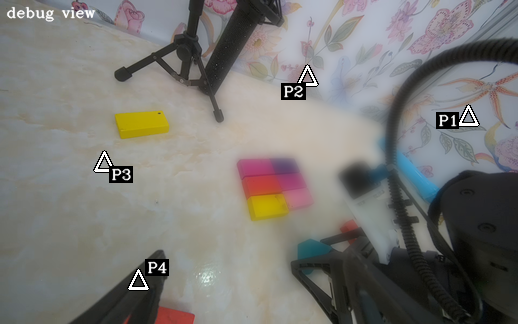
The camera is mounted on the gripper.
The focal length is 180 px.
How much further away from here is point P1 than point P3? 36.7 centimetres.
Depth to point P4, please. 7.4 centimetres.
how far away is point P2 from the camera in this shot 57.1 centimetres.
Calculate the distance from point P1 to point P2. 53.4 centimetres.
